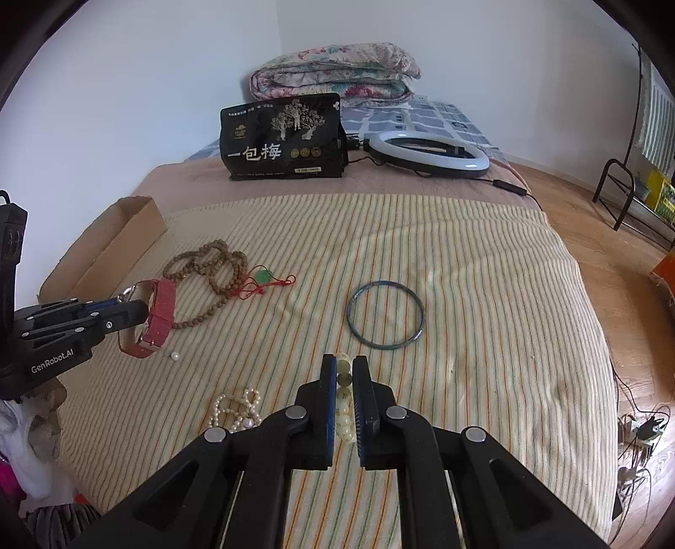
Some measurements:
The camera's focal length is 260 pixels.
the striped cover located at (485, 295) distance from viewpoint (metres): 0.232
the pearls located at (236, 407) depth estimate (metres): 0.182
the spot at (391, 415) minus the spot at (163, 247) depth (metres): -0.264
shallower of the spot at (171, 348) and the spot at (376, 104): spot at (171, 348)
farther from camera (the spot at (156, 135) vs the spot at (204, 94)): spot at (204, 94)
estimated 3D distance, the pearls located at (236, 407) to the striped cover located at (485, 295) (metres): 0.251
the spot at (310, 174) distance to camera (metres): 0.417
